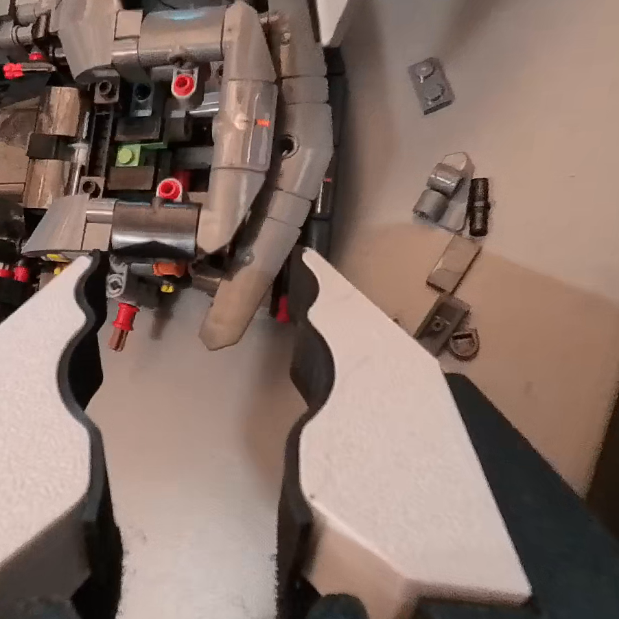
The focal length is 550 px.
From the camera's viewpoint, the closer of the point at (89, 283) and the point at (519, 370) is the point at (89, 283).
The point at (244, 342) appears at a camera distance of 180 millimeters.
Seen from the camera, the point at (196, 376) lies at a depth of 181 millimeters.
